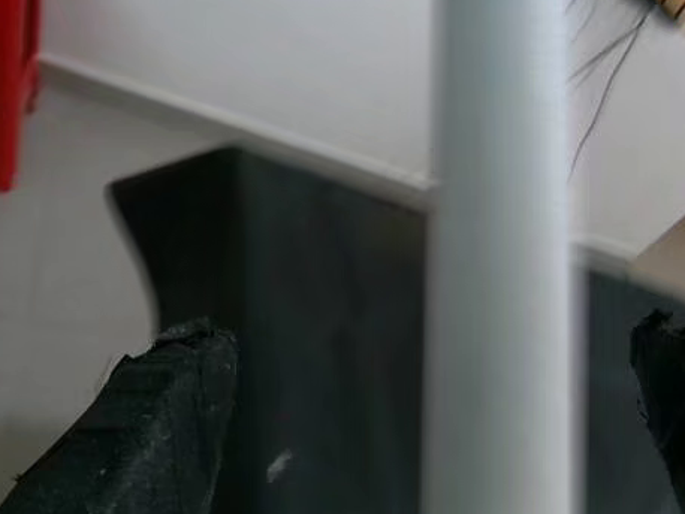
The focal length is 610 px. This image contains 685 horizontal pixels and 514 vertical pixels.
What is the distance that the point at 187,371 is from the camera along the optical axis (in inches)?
3.18

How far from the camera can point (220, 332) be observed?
10.0 centimetres

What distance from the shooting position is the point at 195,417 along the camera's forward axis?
82 mm

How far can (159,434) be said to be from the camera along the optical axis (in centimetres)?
7.1

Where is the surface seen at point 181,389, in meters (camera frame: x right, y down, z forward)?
(-0.020, 0.017, 0.078)

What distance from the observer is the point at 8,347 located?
0.884 metres

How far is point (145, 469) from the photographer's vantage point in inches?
2.64

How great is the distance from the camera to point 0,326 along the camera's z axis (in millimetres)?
895

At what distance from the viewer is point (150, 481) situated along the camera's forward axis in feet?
0.222
